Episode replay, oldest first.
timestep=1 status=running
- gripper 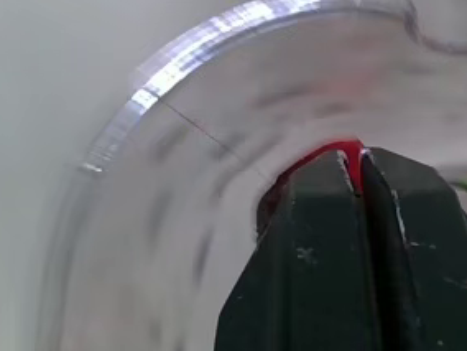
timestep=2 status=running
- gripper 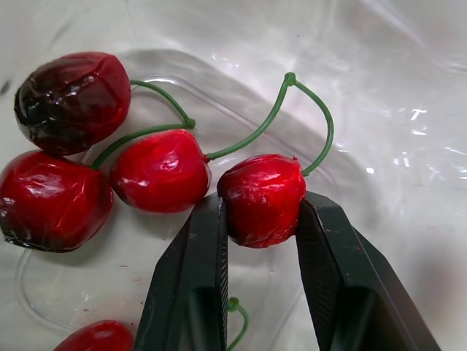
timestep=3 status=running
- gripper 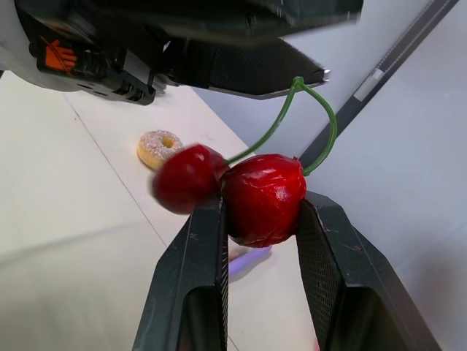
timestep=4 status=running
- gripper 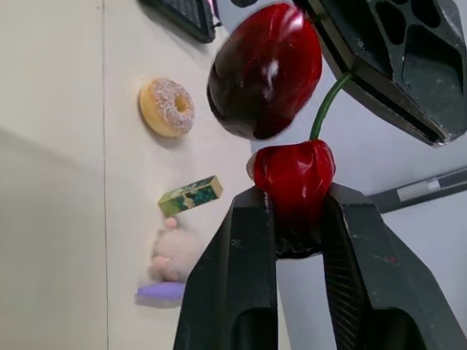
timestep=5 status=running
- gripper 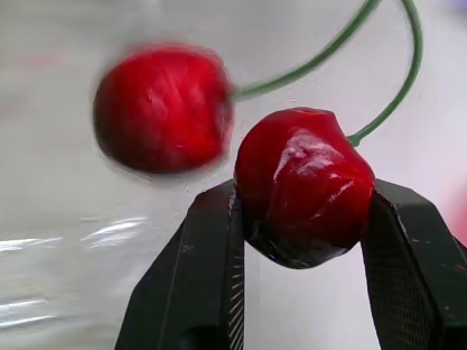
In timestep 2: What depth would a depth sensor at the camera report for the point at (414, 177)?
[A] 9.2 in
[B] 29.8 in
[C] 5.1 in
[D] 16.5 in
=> [C] 5.1 in
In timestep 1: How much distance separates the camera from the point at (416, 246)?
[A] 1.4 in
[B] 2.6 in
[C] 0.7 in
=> [B] 2.6 in
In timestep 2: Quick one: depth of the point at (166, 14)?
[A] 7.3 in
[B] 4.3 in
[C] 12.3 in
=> [B] 4.3 in
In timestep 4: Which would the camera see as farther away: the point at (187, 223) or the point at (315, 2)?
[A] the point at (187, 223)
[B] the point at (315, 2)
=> [A] the point at (187, 223)
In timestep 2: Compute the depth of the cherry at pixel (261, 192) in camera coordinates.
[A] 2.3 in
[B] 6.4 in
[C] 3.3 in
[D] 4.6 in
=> [C] 3.3 in
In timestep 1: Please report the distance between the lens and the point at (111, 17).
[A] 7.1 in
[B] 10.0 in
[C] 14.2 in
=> [A] 7.1 in
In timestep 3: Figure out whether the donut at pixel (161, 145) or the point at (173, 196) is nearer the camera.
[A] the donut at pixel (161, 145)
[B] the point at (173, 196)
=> [B] the point at (173, 196)
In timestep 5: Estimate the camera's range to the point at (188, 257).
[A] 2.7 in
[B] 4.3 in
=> [A] 2.7 in
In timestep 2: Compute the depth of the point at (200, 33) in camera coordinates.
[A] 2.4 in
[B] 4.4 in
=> [B] 4.4 in
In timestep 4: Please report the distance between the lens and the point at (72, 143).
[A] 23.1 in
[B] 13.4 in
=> [B] 13.4 in
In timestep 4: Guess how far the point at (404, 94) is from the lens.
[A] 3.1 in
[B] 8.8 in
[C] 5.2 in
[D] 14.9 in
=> [A] 3.1 in
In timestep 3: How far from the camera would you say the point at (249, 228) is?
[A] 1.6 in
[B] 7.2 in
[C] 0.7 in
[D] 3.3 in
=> [D] 3.3 in
